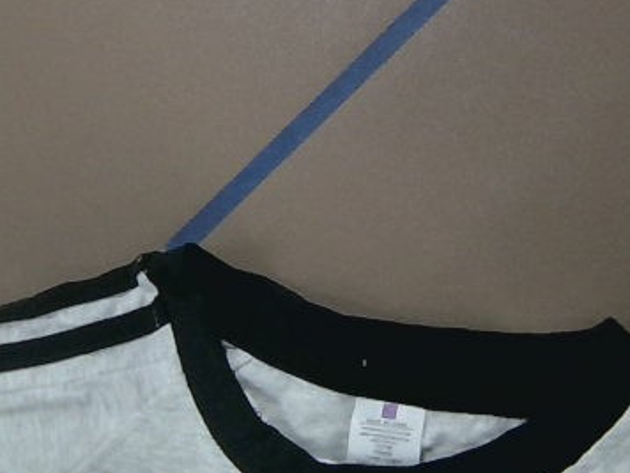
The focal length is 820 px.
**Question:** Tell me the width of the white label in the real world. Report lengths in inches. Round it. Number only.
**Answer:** 1

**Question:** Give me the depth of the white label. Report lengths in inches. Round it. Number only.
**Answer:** 11

